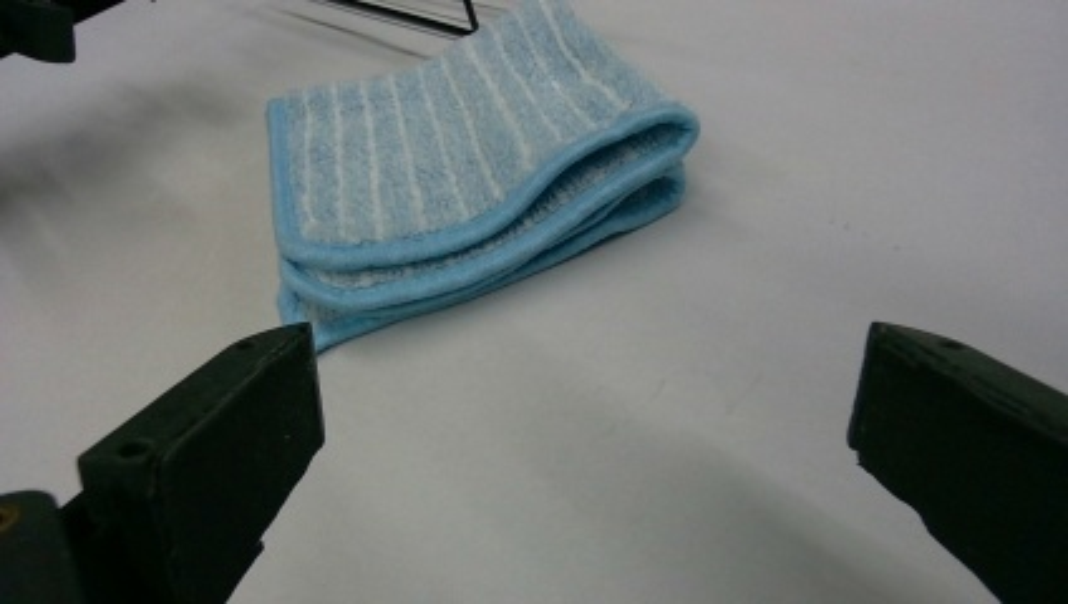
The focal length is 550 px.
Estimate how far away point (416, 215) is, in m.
0.18
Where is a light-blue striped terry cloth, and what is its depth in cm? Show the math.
Location: (464, 167)
Opposite edges: (278, 235), (658, 88)
Span in pixels = √((658 - 278)² + (235 - 88)²) = 407 px
True span ≈ 14.0 cm
Distance from the camera = focal length × true span / span in pixels = 550 × 14.0 / 407 = 18.9 cm
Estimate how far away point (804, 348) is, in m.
0.15
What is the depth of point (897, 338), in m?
0.08
